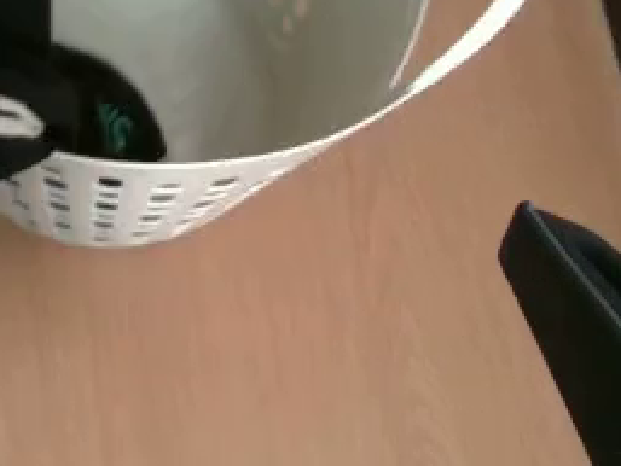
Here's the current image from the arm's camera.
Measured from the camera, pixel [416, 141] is 824 mm away.
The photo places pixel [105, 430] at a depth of 663 mm.
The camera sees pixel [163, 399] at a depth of 684 mm.
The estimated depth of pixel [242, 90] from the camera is 757 mm.
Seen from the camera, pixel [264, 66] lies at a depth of 758 mm.
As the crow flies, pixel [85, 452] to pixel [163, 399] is 82 mm.
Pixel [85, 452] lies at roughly 652 mm from the camera.
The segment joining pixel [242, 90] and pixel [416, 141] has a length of 187 mm.
